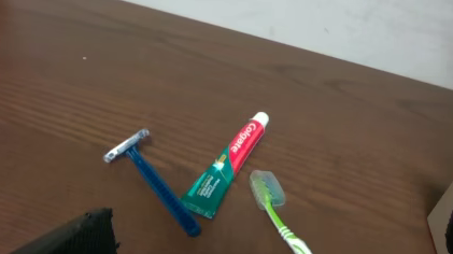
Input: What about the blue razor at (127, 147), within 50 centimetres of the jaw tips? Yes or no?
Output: Yes.
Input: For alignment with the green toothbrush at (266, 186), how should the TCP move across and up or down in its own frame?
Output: Left 0.7 centimetres / down 13.9 centimetres.
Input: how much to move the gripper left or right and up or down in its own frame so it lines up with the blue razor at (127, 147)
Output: Left 13.6 centimetres / down 11.0 centimetres.
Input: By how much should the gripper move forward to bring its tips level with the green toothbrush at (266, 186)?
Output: 18.0 centimetres.
